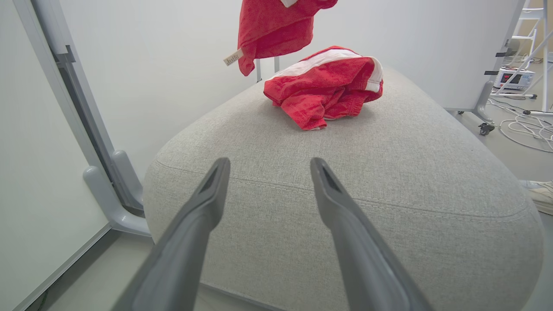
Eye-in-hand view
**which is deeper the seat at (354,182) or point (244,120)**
Of the seat at (354,182) and point (244,120), the more remote from the camera is point (244,120).

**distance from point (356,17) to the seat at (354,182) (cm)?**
The Euclidean distance from point (356,17) to the seat at (354,182) measures 121.6 cm.

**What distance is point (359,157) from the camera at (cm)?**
From the lens, point (359,157) is about 26.5 cm away.

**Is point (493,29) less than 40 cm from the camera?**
No

